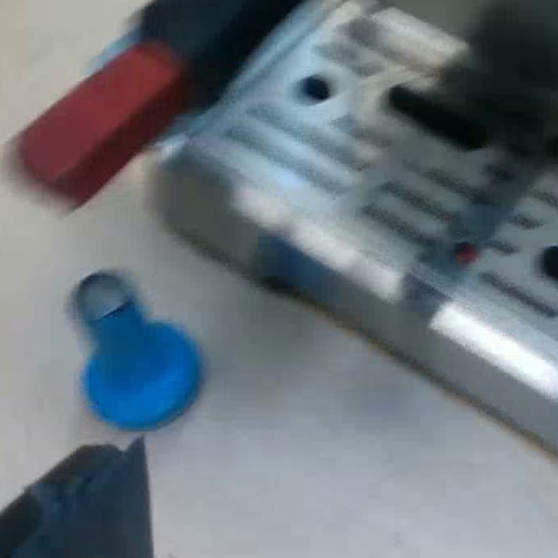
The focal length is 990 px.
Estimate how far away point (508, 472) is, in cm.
40.6
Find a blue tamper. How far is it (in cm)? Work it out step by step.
Pixel: (140, 378)
Opposite edges: (92, 354), (190, 340)
Apparent span = √((190 − 92)² + (354 − 340)²) = 99 px
True span ≈ 4.0 cm
Depth = focal length × true span / apparent span = 990 × 4.0 / 99 = 40.0 cm
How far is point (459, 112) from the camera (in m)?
0.446
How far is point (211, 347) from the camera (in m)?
0.446
